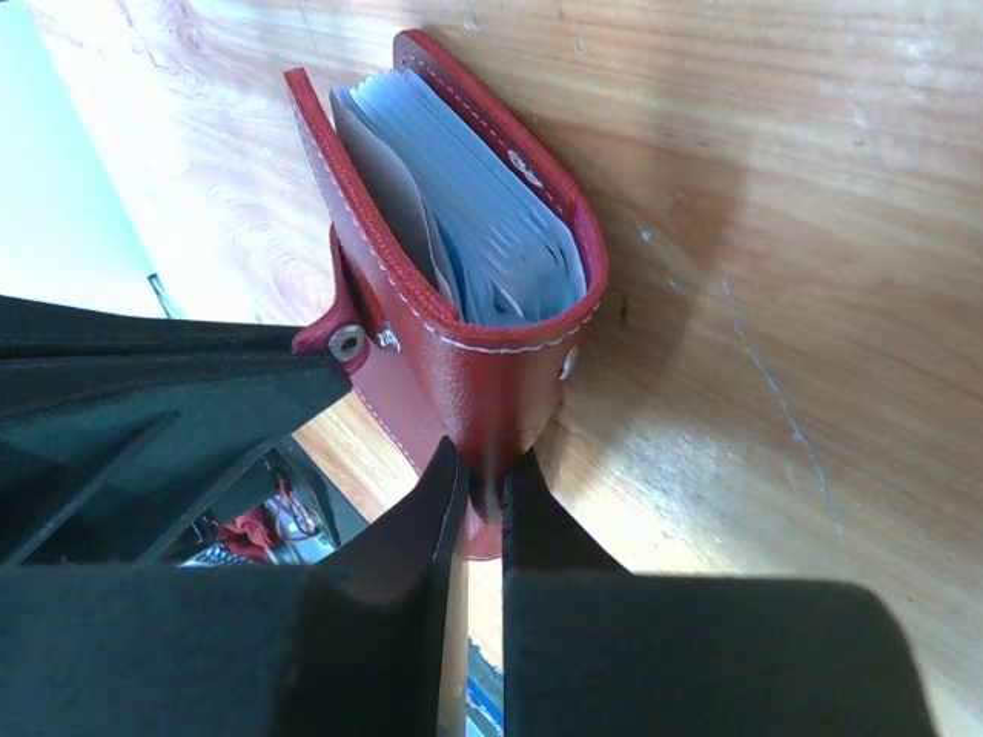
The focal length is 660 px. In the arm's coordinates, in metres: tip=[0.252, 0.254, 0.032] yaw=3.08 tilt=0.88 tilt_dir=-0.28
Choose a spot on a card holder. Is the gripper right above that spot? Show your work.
Card holder: at (460, 380)
Where the gripper would land: (555, 413)
Error right in the image: about 0.017 m, after correcting for the viewing angle (in raw pixels, the point is left of the landing spot)
Error up in the image: about 0.044 m
Image right, in the arm's axes = (cos(yaw), sin(yaw)) = (cos(3.08), sin(3.08)) = (-0.998, 0.062)
Image up, in the arm's axes = (-sin(yaw), cos(yaw)) = (-0.062, -0.998)
Move = error right * image right + error up * image up = 0.017 * (-0.998, 0.062) + 0.044 * (-0.062, -0.998) = (-0.020, -0.043) m
Target = tip + move = (0.252, 0.254) + (-0.020, -0.043) = (0.232, 0.211) m
Length of the move = sqrt((-0.020)^2 + (-0.043)^2) = 0.047 m
Lined up (within 0.02 m)? 0.047 >= 0.02, so no
